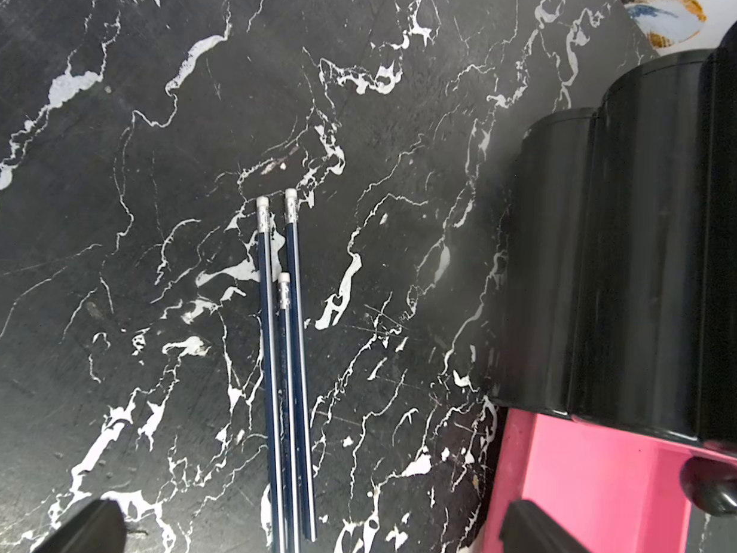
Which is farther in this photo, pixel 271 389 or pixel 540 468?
pixel 540 468

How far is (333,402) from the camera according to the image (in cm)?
23.7

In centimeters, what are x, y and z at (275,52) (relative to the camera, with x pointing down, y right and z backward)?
(-12.8, -5.9, -24.6)

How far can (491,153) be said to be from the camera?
32.8 cm

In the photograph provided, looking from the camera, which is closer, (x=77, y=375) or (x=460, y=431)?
(x=77, y=375)

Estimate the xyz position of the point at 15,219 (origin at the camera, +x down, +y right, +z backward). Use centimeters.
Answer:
(-2.5, -16.5, -16.8)

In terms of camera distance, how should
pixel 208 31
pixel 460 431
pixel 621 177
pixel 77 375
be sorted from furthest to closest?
pixel 460 431 → pixel 621 177 → pixel 208 31 → pixel 77 375

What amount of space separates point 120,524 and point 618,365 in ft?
0.73

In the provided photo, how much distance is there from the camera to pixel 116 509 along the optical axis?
0.08 meters

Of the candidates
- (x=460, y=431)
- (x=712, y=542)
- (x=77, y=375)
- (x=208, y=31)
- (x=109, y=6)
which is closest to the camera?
(x=77, y=375)

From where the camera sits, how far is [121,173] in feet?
0.64

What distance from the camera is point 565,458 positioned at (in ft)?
1.01

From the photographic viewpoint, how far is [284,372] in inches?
8.64

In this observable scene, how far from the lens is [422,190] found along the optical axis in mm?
290

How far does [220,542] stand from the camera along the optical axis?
0.641ft

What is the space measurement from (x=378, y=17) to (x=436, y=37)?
4.9cm

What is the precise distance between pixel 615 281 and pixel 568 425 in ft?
0.42

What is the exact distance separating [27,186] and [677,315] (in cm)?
31.1

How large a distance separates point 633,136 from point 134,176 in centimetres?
27.6

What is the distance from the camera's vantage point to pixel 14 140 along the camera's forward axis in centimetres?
17.2

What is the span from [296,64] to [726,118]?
225mm

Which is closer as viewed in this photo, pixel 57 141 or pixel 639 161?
pixel 57 141

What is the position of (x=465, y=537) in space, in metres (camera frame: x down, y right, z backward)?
(0.165, 0.063, -0.273)
